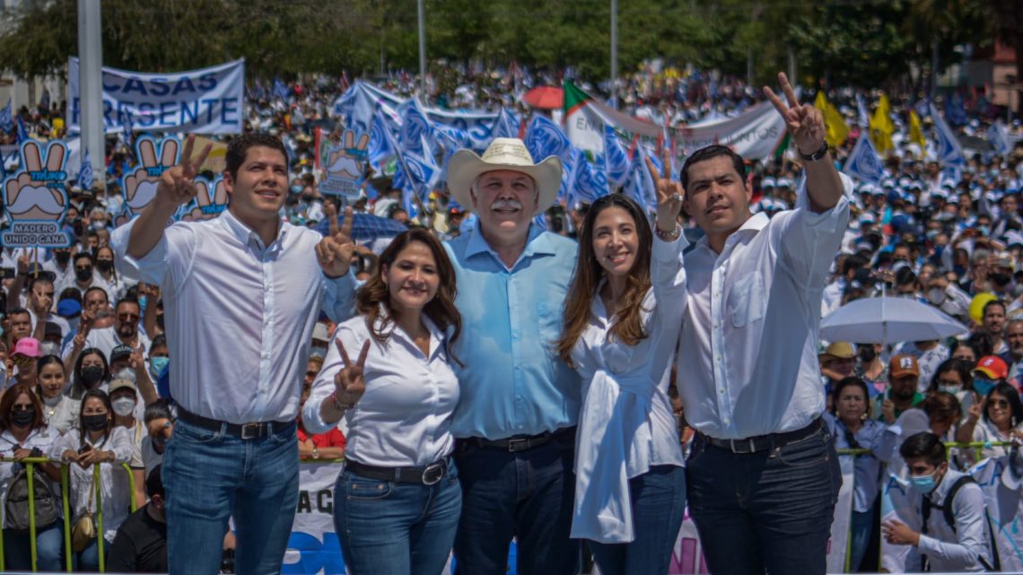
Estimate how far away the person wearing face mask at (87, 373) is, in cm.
731.6
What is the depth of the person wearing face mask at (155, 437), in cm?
613.3
